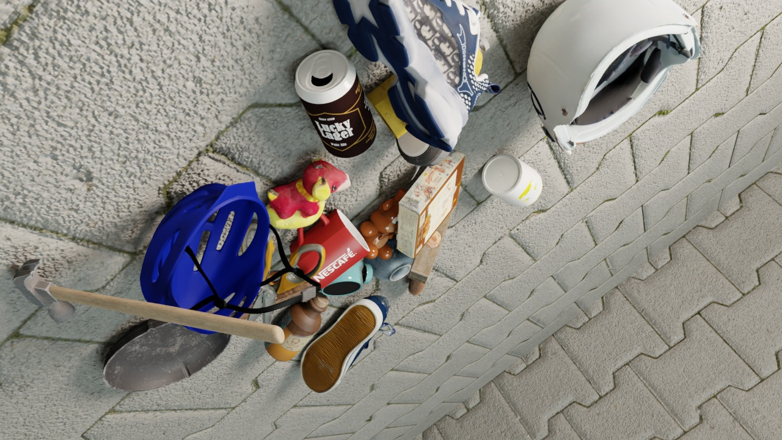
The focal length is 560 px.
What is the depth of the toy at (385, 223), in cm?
95.7
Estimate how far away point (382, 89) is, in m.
0.69
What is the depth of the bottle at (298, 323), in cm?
106.0
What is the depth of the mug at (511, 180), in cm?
106.2
